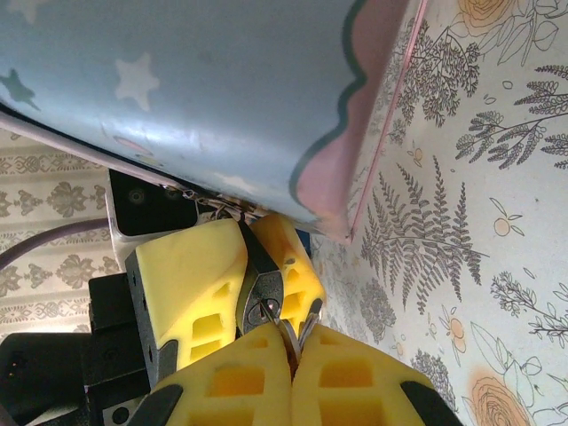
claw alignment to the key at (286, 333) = Left 0.1 centimeters and up 1.0 centimeters.
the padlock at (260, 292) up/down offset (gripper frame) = Up 0.5 centimeters.
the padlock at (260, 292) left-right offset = Left 0.9 centimeters.
